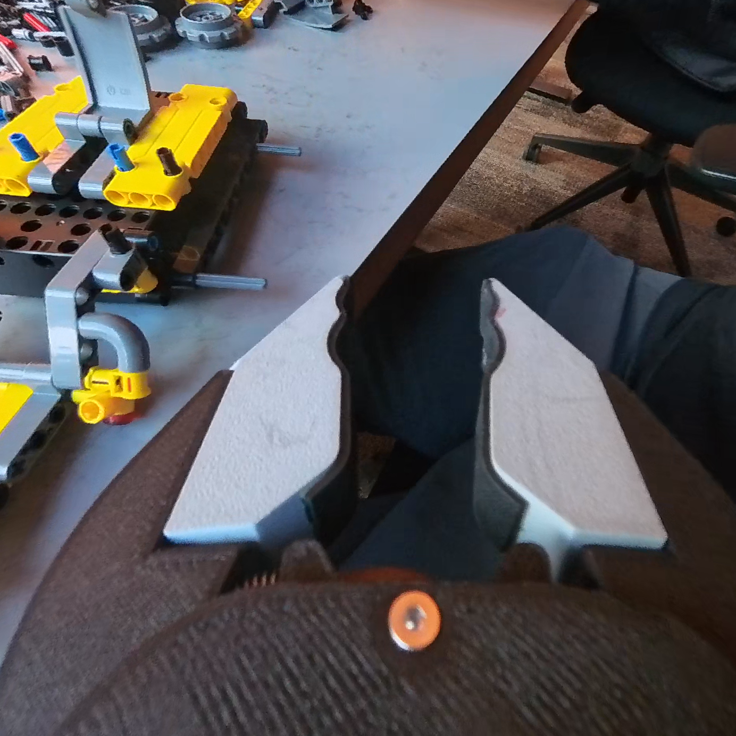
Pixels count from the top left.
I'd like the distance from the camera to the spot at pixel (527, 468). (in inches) 3 inches
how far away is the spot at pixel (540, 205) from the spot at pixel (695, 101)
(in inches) 20 inches
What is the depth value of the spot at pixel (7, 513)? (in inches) 5 inches
